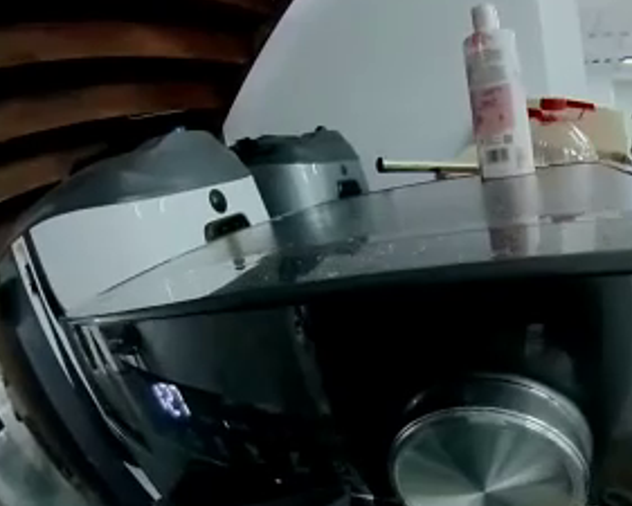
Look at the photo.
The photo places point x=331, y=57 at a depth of 1.6 meters.
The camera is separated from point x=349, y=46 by 1.5 meters.
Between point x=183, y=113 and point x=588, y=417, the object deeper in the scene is point x=183, y=113.
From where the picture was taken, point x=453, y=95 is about 1.4 meters away.
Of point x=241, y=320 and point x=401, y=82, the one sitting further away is point x=401, y=82.
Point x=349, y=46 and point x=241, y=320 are 1.7 meters apart.
